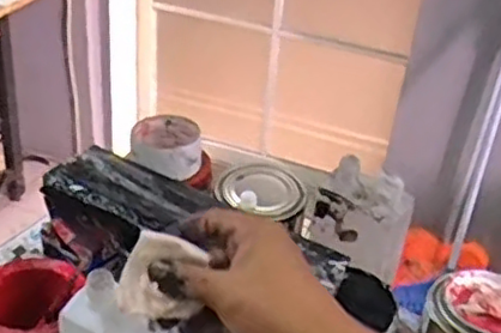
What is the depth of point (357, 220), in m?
0.798
